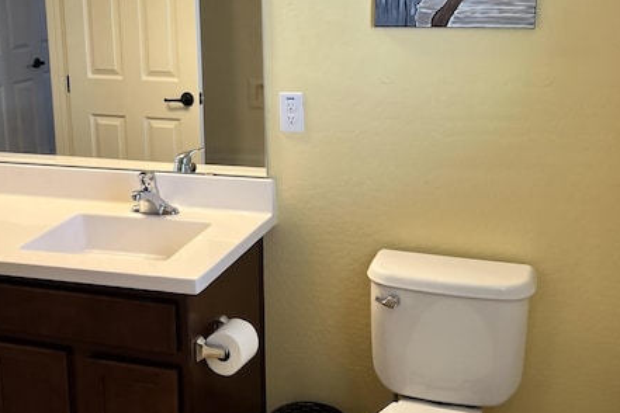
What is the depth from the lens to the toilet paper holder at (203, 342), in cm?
211.3
